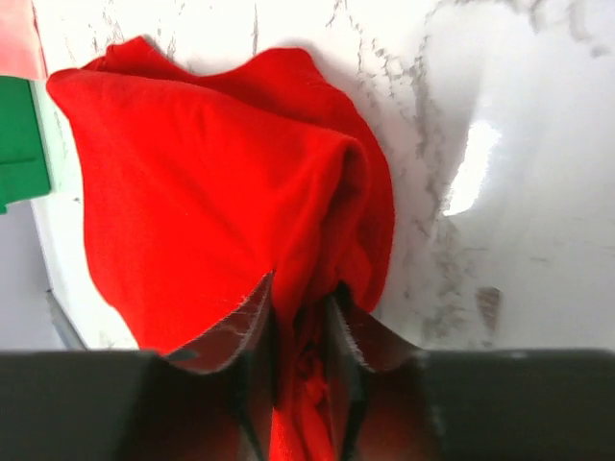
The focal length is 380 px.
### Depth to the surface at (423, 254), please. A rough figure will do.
0.12 m.

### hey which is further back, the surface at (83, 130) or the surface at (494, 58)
The surface at (83, 130).

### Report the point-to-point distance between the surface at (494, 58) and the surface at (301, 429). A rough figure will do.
0.12 m.

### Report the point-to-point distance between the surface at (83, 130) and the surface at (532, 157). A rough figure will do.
0.25 m.

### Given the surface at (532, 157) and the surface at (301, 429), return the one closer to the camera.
The surface at (532, 157).

